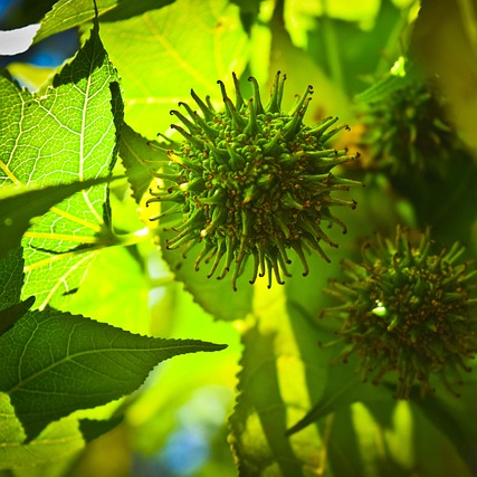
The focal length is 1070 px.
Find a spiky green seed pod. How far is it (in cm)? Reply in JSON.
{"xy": [250, 182], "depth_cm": 17.3}
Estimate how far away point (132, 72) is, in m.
0.19
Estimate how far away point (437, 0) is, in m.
0.17
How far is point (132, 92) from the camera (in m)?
0.19
